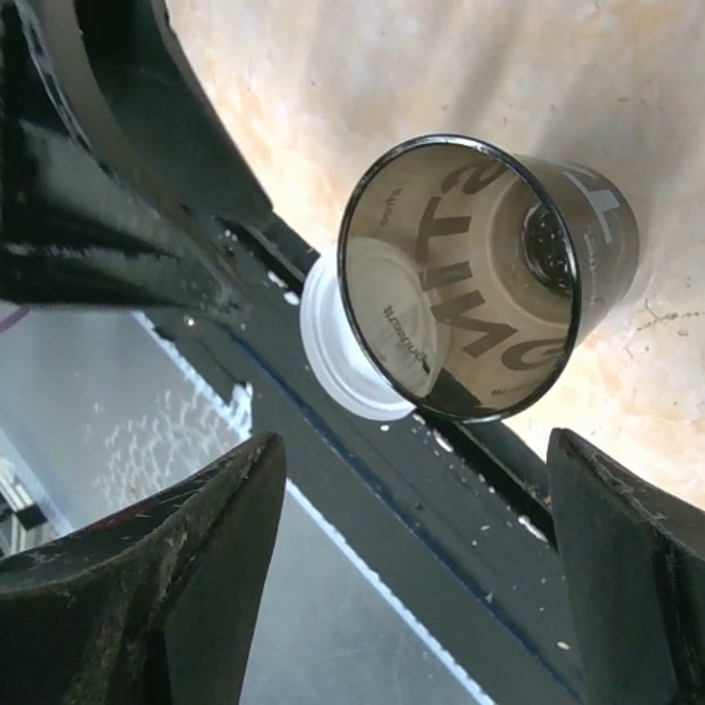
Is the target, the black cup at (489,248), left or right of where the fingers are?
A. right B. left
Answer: A
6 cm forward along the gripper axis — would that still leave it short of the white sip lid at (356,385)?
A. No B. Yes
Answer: B
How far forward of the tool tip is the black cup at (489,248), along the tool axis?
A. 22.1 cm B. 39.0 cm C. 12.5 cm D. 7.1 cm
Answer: C
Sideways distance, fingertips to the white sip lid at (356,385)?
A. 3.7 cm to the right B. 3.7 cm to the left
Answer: B
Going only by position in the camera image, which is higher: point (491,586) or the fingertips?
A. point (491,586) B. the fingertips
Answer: B
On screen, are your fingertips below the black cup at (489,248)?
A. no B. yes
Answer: B
